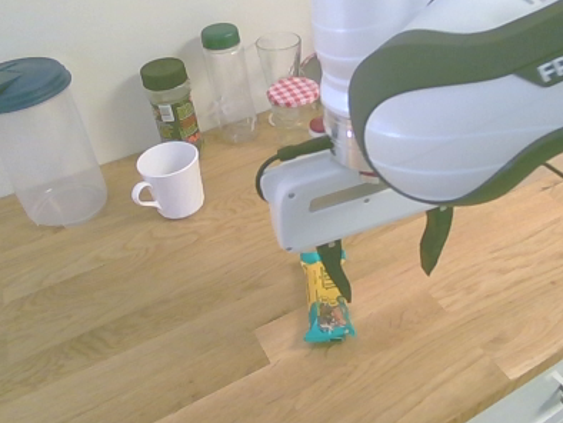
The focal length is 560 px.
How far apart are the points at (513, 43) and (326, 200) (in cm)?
24.5
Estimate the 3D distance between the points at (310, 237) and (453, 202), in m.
0.202
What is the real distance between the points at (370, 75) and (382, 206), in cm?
20.9
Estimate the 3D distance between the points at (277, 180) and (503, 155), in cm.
21.6
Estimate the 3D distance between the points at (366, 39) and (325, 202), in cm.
14.9
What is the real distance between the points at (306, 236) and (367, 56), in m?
0.170
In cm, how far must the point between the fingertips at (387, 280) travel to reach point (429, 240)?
6.5
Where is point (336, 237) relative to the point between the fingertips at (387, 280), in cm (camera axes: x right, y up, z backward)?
-5.2, 5.1, 7.2
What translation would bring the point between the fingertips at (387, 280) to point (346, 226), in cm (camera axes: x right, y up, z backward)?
-4.3, 6.3, 8.7
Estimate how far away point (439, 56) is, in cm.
25.4
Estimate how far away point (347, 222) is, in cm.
47.1
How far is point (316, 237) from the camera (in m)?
0.470
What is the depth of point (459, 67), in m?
0.249
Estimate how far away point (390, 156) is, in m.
0.281
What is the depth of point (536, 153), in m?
0.256
